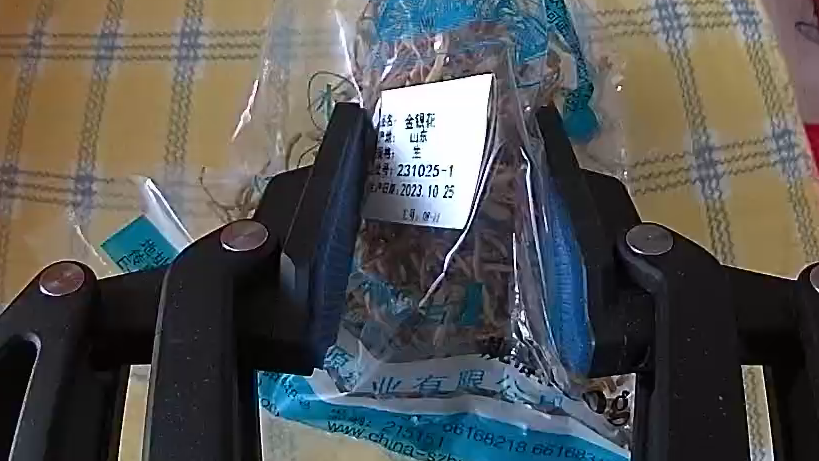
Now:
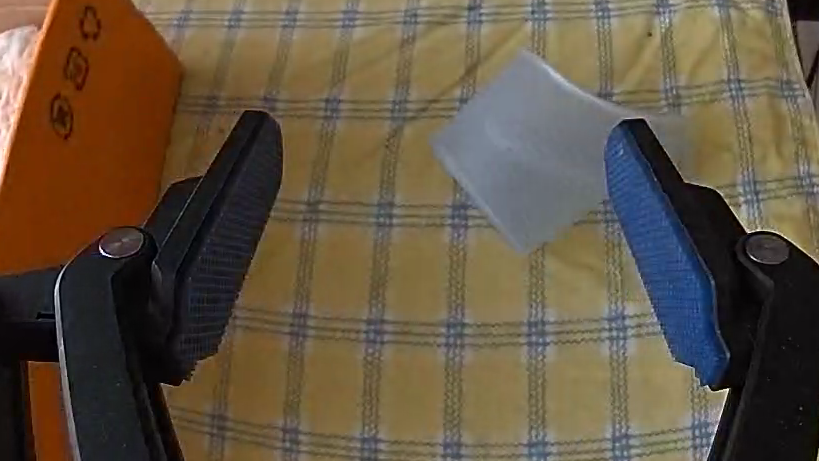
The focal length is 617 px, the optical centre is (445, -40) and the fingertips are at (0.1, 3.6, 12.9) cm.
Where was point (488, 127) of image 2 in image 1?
out of view
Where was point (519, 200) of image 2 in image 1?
out of view
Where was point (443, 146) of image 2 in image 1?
out of view
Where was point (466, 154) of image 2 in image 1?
out of view
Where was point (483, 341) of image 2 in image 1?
[314, 50]
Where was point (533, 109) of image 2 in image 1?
out of view
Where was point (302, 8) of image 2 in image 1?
out of view
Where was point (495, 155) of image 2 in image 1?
out of view
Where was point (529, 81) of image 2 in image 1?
out of view
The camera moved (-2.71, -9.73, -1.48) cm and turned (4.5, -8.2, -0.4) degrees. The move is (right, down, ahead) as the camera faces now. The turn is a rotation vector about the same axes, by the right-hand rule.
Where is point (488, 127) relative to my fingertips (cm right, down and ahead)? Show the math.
Same point in image 1: out of view, so can't triangulate
Estimated depth ~ 19.0 cm
Right of the camera ~ 1.4 cm
Down from the camera ~ 5.3 cm
Offset = (right, down, depth) - fingertips = (1.4, 5.3, 19.0) - (0.1, 3.6, 12.9) = (1.3, 1.7, 6.1) cm
Between the fingers? no
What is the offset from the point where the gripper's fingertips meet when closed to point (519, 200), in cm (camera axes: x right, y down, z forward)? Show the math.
Same point in image 1: out of view, so can't triangulate
Estimated depth ~ 17.9 cm
Right of the camera ~ 2.3 cm
Down from the camera ~ 7.4 cm
Offset = (right, down, depth) - fingertips = (2.3, 7.4, 17.9) - (0.1, 3.6, 12.9) = (2.2, 3.8, 5.0) cm
Between the fingers? no
